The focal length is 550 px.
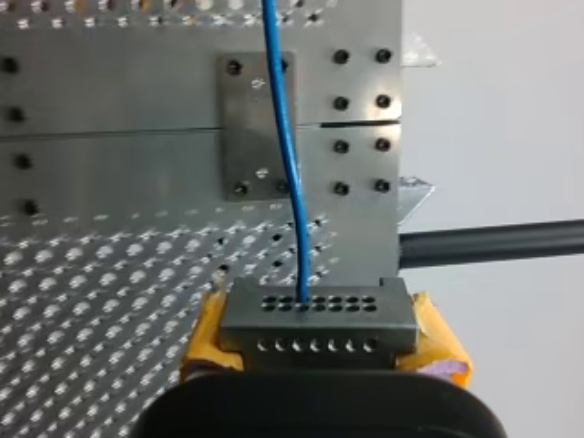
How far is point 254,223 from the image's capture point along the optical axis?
39.6 centimetres

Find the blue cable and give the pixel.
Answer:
[287,156]

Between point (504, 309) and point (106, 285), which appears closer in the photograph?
point (106, 285)

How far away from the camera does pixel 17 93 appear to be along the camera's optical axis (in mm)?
360

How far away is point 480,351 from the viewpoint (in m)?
0.474

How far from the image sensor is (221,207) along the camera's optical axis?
39.1cm

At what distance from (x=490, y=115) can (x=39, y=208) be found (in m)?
0.334

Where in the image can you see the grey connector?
(314, 309)

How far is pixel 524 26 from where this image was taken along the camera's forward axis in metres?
0.407

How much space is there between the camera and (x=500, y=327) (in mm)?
470

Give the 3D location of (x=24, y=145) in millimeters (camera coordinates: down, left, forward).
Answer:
(-48, 174, 367)

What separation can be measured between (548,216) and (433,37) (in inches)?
7.18

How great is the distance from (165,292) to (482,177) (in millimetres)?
265

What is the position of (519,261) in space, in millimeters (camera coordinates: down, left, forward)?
(36, -192, 459)

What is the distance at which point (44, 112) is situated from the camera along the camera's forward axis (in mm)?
364

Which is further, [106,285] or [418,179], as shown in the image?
[418,179]

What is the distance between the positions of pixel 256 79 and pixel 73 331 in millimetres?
220

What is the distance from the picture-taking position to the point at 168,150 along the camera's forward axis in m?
0.378

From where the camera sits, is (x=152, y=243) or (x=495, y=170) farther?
(x=495, y=170)
